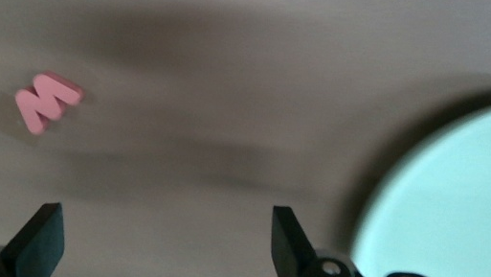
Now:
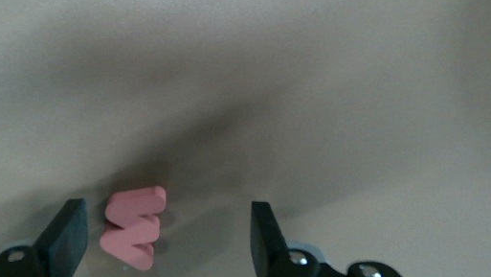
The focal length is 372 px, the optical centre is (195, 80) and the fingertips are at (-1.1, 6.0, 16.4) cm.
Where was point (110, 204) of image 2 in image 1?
[39, 75]
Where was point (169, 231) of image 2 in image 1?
[65, 120]
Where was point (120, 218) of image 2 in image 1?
[40, 88]
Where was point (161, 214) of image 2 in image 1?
[69, 106]
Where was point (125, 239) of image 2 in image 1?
[35, 104]
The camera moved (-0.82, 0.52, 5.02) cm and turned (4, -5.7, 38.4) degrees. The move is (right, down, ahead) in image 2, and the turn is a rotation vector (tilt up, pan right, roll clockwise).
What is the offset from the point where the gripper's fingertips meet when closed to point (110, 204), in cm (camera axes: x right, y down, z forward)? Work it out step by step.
In image 1: (39, 75)
Lens distortion: small
With the camera's turn undone = (39, 75) rotated by (-4, 5.7, -38.4) degrees = (115, 183)
Disparity in y = 183 - 204 = -21 px
Pixels from centre = 183 - 80 = 103 px
Depth = (focal length * move down - pixels from centre * move ahead) / disparity = (372 * 0.52 - 103 * 5.02) / (-21) = (193.44 - 517.06) / (-21) = -323.62 / (-21) = 15.4 cm
Right of the camera = (x - centre x) * depth / focal length = (110 - 195) * 15.4 / 372 = -3.5 cm
Down from the camera = (y - centre y) * depth / focal length = (204 - 80) * 15.4 / 372 = 5.1 cm
Offset = (right, down, depth) - fingertips = (-3.5, 5.1, 15.4) - (-1.1, 6.0, 16.4) = (-2.4, -0.9, -1.0) cm
Between the fingers? maybe
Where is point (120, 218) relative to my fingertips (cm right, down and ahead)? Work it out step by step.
In image 1: (40, 88)
Lens distortion: small
With the camera's turn undone = (40, 88) rotated by (-4, 5.7, -38.4) degrees = (123, 193)
Disparity in y = 193 - 218 = -25 px
Pixels from centre = 193 - 80 = 113 px
Depth = (focal length * move down - pixels from centre * move ahead) / disparity = (372 * 0.52 - 113 * 5.02) / (-25) = (193.44 - 567.26) / (-25) = -373.82 / (-25) = 15.0 cm
Right of the camera = (x - centre x) * depth / focal length = (120 - 195) * 15.0 / 372 = -3.0 cm
Down from the camera = (y - centre y) * depth / focal length = (218 - 80) * 15.0 / 372 = 5.6 cm
Offset = (right, down, depth) - fingertips = (-3.0, 5.6, 15.0) - (-1.1, 6.0, 16.4) = (-1.9, -0.4, -1.4) cm
Between the fingers? yes
